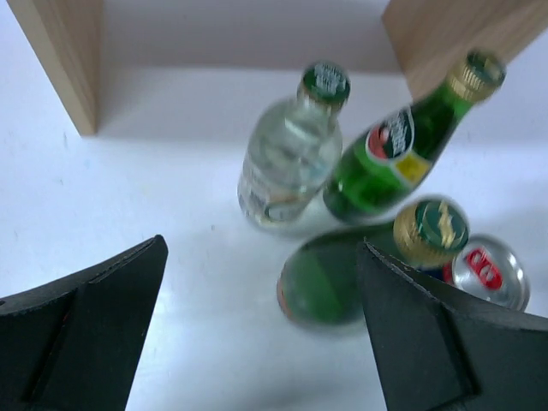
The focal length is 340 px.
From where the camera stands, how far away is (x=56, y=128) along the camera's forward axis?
12.34 inches

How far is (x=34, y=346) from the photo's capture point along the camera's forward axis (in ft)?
0.227

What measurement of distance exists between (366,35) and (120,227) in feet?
1.316

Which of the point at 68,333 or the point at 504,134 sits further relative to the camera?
the point at 504,134

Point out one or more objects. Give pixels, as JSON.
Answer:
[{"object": "gold-capped green glass bottle", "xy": [342, 282]}]

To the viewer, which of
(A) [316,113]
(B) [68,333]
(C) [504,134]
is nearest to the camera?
(B) [68,333]

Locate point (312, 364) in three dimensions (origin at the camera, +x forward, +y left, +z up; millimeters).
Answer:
(282, -34, -132)

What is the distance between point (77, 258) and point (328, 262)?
21.1cm

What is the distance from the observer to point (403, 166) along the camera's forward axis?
239 mm

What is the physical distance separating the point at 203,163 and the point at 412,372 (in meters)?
0.278

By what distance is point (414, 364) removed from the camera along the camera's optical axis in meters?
0.088

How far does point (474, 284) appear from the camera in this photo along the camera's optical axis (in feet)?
0.627

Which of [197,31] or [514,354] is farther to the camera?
[197,31]

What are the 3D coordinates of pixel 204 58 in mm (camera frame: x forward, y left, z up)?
(382, 78, 171)

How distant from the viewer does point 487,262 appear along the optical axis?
0.649ft

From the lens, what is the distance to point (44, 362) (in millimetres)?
72

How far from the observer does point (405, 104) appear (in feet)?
1.387

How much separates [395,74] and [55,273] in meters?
0.441
